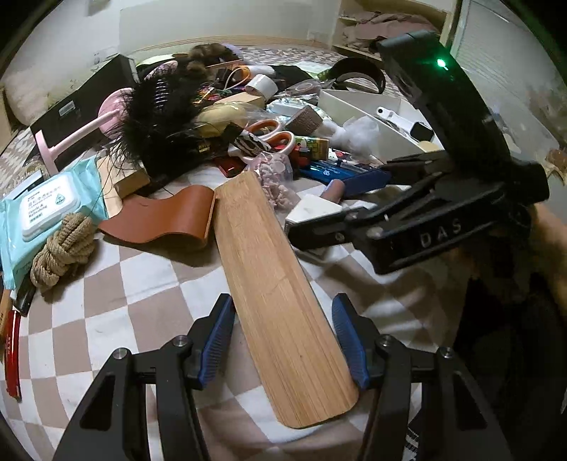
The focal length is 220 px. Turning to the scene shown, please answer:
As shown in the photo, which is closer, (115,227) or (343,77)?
(115,227)

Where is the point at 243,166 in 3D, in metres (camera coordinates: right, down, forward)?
(-0.036, -0.073, 0.197)

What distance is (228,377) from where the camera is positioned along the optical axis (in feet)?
0.301

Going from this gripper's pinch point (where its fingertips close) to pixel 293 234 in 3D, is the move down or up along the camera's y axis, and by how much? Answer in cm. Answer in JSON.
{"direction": "up", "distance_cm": 4.0}

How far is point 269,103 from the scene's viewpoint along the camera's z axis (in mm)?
283

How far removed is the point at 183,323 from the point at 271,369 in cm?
5.5

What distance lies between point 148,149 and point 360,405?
0.243m

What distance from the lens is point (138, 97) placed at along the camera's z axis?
0.178 metres

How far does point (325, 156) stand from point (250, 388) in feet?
0.662

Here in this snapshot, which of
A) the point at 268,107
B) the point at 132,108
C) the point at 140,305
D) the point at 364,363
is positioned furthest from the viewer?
the point at 268,107

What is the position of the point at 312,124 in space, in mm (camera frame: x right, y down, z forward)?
(33, -124, 203)

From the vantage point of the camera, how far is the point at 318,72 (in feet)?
1.298

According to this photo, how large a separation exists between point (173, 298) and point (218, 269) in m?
0.034

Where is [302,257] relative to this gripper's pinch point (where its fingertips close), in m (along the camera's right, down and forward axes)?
(0.014, -0.025, 0.012)

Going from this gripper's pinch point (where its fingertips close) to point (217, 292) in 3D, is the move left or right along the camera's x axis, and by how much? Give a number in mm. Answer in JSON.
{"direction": "left", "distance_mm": 37}

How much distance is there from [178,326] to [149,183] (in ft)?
0.435

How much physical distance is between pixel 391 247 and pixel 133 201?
7.35 inches

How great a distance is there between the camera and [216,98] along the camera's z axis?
268mm

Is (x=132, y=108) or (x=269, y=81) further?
(x=269, y=81)

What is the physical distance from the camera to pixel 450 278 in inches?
5.64

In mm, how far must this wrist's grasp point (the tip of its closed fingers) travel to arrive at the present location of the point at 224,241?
50

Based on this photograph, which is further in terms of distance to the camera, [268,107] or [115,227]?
[268,107]

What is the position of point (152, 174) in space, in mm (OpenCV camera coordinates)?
(-118, -63, 168)

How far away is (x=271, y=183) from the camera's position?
16.6 cm

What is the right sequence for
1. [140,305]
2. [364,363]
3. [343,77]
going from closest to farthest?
[364,363] < [140,305] < [343,77]

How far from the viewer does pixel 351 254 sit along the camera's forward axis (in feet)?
0.488

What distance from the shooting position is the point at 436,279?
14.1 cm
